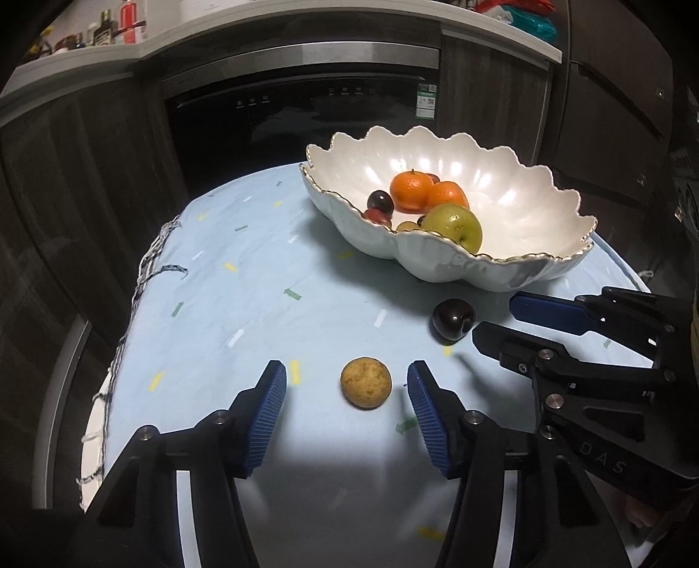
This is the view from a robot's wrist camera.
Question: Find a plum. Give the pixel, then the depth in cm.
Answer: (x=453, y=326), 15.2 centimetres

Question: how far away is the surface at (x=253, y=500) from the camera in this shot
Answer: 9.7 centimetres

Question: what is distance of the surface at (x=489, y=230) to the camera
Answer: 23.7 centimetres

